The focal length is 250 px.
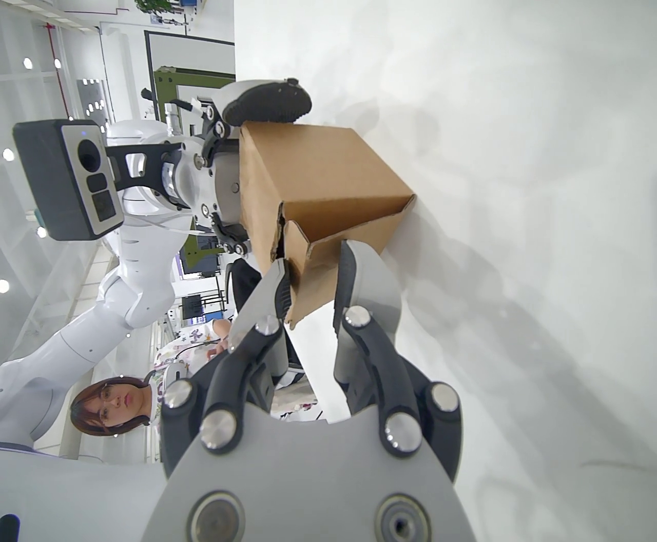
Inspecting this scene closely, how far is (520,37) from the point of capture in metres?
0.082

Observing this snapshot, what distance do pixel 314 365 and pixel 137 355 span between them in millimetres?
5225

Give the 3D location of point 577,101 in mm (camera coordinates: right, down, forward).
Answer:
(84, -52, 72)

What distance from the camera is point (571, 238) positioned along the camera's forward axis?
0.263 ft

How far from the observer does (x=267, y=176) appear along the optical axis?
0.122m

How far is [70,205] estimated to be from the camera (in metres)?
0.117

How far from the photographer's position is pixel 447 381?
0.460 ft

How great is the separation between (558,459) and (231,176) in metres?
0.240

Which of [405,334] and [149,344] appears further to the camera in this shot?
[149,344]

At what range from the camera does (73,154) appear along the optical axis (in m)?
0.113

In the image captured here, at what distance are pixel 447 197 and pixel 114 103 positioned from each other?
22.161ft

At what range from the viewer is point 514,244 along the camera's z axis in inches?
3.86

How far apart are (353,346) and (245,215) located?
13.5 cm

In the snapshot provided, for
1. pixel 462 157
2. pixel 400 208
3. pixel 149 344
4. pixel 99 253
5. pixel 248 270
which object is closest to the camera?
pixel 462 157

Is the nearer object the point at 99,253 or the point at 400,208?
the point at 400,208

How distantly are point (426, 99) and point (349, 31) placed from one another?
98 mm

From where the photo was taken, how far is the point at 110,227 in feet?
0.463

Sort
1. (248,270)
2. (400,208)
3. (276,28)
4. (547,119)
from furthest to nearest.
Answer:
(248,270)
(276,28)
(400,208)
(547,119)

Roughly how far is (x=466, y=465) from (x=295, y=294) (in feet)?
0.476

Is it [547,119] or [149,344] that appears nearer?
[547,119]

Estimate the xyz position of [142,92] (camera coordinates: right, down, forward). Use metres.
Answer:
(-2.239, -2.031, 2.833)

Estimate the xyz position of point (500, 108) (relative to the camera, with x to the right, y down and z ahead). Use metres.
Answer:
(0.072, -0.061, 0.094)

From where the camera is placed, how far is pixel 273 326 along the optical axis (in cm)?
8.5
